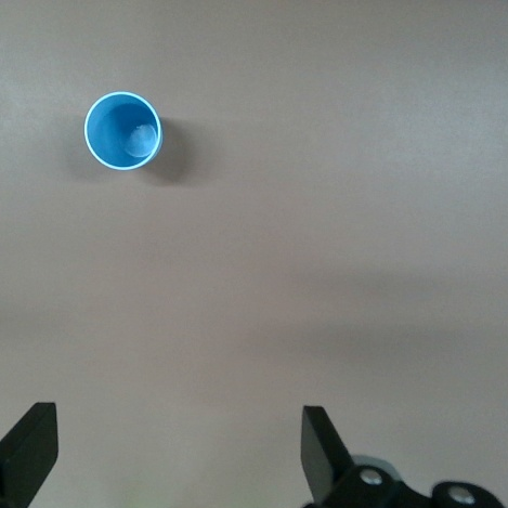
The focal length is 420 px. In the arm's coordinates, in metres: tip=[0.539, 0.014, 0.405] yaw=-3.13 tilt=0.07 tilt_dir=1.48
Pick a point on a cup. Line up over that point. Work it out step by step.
Cup: at (122, 124)
Where the gripper would land: (201, 249)
Error right in the image ≈ -0.093 m
Error up in the image ≈ 0.161 m
Image right, in the arm's axes = (cos(yaw), sin(yaw)) = (cos(-3.13), sin(-3.13)) = (-1.000, -0.012)
Image up, in the arm's axes = (-sin(yaw), cos(yaw)) = (0.012, -1.000)
Move = error right · image right + error up · image up = -0.093 · (-1.000, -0.012) + 0.161 · (0.012, -1.000) = (0.095, -0.160) m
Target = tip + move = (0.539, 0.014) + (0.095, -0.160) = (0.634, -0.146) m
Length of the move = √(0.095² + (-0.160)²) = 0.186 m
Lined up before the move (within 0.02 m)? 0.186 ≥ 0.02, so no
